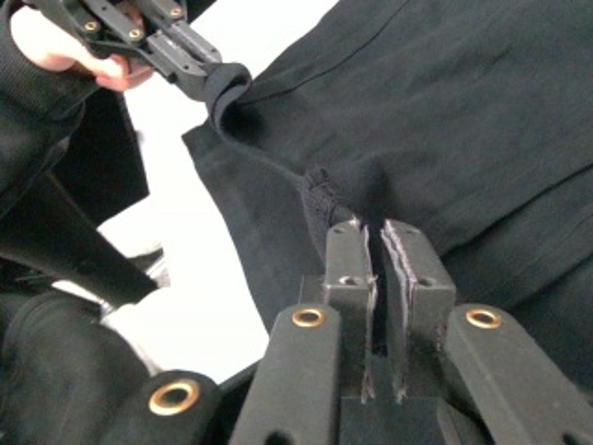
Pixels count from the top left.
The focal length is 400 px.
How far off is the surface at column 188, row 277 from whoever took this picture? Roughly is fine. 27 cm.
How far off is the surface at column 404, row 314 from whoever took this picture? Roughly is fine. 8 cm.
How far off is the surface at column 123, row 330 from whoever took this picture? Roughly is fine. 36 cm.
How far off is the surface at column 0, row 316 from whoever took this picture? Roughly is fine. 37 cm.
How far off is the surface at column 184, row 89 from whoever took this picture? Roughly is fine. 24 cm.
